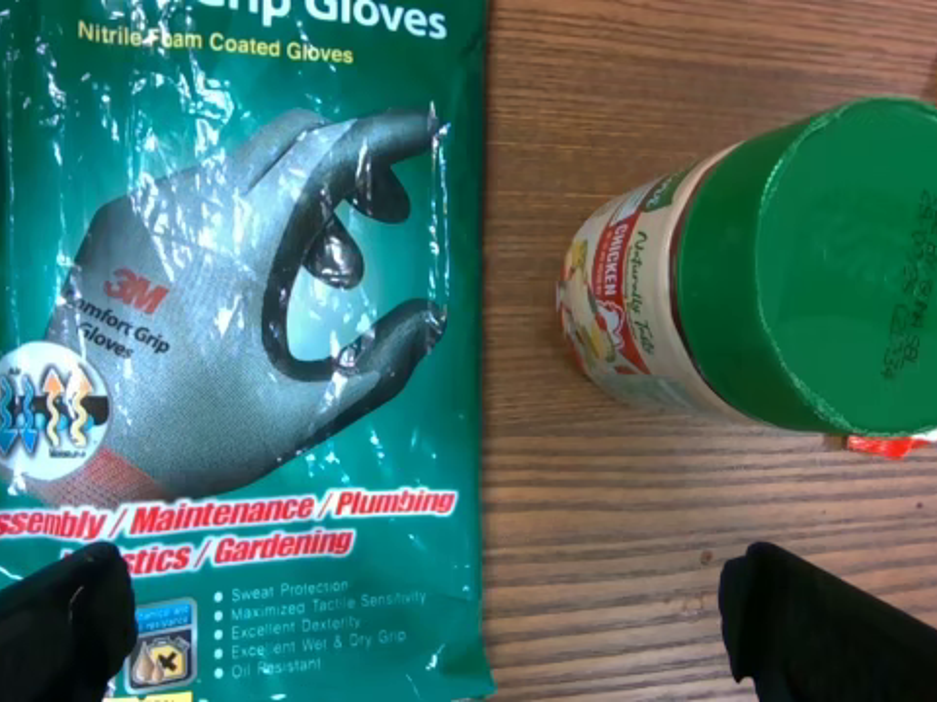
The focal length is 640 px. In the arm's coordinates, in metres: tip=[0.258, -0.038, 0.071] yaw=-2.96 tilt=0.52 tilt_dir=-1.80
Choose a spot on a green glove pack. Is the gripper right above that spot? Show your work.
Green glove pack: pixel (211, 155)
Going straight down, the gripper lands at: (370, 485)
Error right in the image ~ -0.041 m
Error up in the image ~ 0.083 m
Image right, in the arm's axes = (cos(yaw), sin(yaw)) = (cos(-2.96), sin(-2.96)) = (-0.984, -0.181)
Image up, in the arm's axes = (-sin(yaw), cos(yaw)) = (0.181, -0.984)
Move = error right * image right + error up * image up = -0.041 * (-0.984, -0.181) + 0.083 * (0.181, -0.984) = (0.055, -0.074) m
New position = tip + move = (0.258, -0.038) + (0.055, -0.074) = (0.313, -0.112) m
Length of the move = sqrt(0.055**2 + (-0.074)**2) = 0.092 m
Lined up (within 0.02 m)? 0.092 >= 0.02, so no
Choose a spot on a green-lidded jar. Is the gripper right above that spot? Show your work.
Green-lidded jar: pixel (793, 285)
Going straight down, the gripper lands at: (370, 485)
Error right in the image ~ 0.070 m
Error up in the image ~ 0.047 m
Image right, in the arm's axes = (cos(yaw), sin(yaw)) = (cos(-2.96), sin(-2.96)) = (-0.984, -0.181)
Image up, in the arm's axes = (-sin(yaw), cos(yaw)) = (0.181, -0.984)
Move = error right * image right + error up * image up = 0.070 * (-0.984, -0.181) + 0.047 * (0.181, -0.984) = (-0.060, -0.059) m
New position = tip + move = (0.258, -0.038) + (-0.060, -0.059) = (0.198, -0.097) m
Length of the move = sqrt((-0.060)**2 + (-0.059)**2) = 0.084 m
Lined up (within 0.02 m)? 0.084 >= 0.02, so no
